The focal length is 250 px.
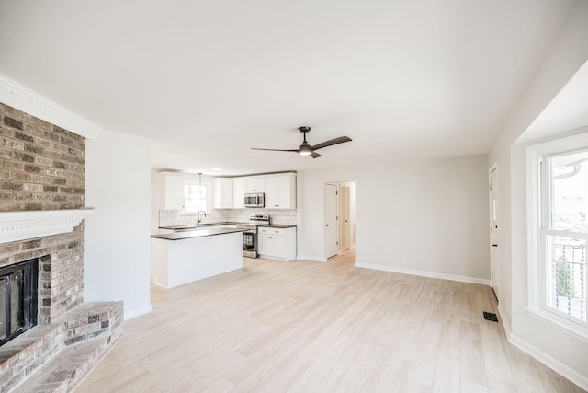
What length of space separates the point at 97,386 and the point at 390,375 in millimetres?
2446

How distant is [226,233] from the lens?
5328 millimetres

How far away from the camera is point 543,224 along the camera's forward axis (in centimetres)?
244

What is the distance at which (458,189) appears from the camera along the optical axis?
15.6 ft

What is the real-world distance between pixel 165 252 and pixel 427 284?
478 cm

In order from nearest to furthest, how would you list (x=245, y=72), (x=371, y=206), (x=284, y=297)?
(x=245, y=72), (x=284, y=297), (x=371, y=206)

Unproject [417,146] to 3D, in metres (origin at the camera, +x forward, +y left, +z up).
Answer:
(3.97, -1.99, 0.80)

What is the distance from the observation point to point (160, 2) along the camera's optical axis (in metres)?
1.12

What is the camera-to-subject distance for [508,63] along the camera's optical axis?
163cm

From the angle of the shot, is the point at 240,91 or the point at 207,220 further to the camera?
the point at 207,220

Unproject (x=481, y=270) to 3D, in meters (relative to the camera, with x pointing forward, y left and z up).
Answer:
(4.54, -3.45, -1.35)

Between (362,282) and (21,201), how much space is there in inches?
186

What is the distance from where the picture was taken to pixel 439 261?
16.2 feet

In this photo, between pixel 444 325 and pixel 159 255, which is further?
pixel 159 255

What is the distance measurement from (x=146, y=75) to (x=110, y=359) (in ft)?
8.53

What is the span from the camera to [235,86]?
6.34 feet

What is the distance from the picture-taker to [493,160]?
380cm

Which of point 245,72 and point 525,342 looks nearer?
point 245,72

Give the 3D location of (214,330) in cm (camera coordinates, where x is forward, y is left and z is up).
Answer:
(290, 93, -158)

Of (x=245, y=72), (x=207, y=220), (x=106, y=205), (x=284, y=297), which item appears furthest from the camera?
(x=207, y=220)

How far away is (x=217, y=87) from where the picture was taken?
1.96m

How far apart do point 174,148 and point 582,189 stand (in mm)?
4903

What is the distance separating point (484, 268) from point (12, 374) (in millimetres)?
6168
